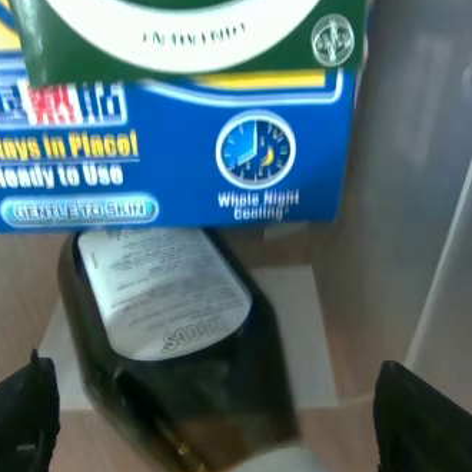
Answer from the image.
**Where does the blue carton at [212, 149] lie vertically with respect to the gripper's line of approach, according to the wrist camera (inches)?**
up by 1.5 inches

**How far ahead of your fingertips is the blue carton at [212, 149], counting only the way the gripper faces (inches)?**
approximately 1.9 inches

